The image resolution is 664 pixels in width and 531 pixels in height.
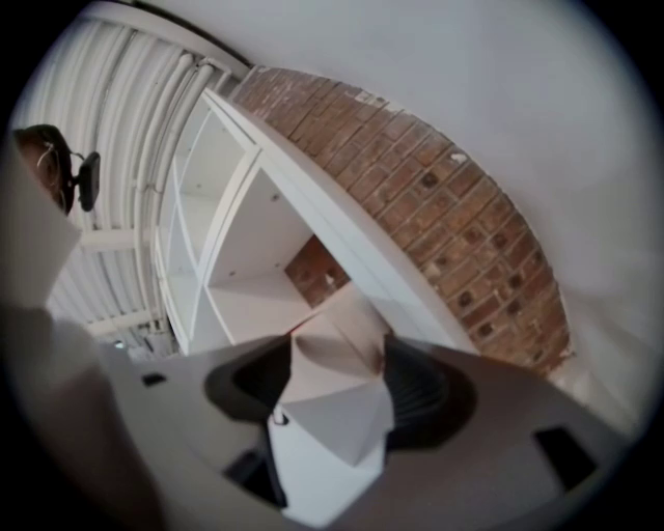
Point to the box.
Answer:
(337, 357)

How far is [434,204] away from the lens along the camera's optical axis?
1.096ft

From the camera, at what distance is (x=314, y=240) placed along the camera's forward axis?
0.49m

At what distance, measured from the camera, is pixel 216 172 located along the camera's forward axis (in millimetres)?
362

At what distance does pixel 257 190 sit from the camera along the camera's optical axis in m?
0.17

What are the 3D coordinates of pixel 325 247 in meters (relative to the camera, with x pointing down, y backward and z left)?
(-0.045, -0.473, 0.029)

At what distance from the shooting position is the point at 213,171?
35.2cm

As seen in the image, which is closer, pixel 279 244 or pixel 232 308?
pixel 232 308

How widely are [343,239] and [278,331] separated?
276 millimetres

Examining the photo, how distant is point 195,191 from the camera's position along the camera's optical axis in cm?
35.3

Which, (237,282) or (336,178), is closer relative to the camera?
(237,282)

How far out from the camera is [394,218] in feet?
1.24

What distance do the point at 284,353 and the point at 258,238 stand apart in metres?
0.22

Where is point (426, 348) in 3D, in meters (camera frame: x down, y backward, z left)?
(0.044, -0.066, -0.046)

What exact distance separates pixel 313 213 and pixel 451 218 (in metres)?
0.36

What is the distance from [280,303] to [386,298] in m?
0.31

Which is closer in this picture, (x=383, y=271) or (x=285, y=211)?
(x=383, y=271)

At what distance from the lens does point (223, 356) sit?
5.4cm
